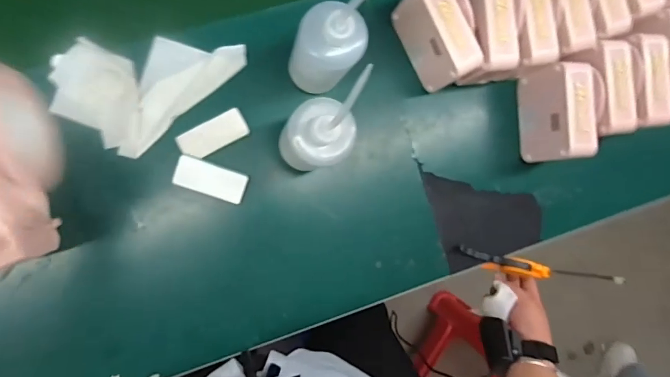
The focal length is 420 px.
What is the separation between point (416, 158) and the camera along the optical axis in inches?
24.57

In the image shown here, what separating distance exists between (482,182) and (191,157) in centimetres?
42.2

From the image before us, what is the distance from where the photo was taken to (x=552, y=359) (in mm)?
562

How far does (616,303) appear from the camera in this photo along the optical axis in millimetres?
1508

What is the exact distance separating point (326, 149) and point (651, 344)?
1.479 metres

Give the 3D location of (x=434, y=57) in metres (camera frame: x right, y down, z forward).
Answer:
(0.131, -0.174, 0.565)

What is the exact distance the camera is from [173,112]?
553 mm

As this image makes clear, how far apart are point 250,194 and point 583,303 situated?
4.768ft

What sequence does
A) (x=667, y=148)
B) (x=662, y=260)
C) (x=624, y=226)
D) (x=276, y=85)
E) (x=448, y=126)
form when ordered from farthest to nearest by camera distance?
(x=624, y=226)
(x=662, y=260)
(x=667, y=148)
(x=448, y=126)
(x=276, y=85)

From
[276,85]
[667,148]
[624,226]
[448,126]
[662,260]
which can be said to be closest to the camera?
[276,85]

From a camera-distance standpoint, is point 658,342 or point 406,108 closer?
point 406,108

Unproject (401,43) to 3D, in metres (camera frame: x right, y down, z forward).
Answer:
(0.095, -0.210, 0.613)

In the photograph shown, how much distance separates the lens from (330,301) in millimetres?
587

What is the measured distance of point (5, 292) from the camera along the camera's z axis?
0.523 meters

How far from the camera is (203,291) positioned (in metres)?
0.581

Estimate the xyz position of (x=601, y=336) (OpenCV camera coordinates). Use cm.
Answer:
(92.3, 51.4, 153.5)

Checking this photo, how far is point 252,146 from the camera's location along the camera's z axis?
0.574 meters

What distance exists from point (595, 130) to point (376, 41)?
0.309 m

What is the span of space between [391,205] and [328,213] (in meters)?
0.093

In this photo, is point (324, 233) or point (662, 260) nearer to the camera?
point (324, 233)

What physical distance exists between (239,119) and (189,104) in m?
0.071

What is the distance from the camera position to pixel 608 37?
575 millimetres

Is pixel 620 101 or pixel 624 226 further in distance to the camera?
pixel 624 226
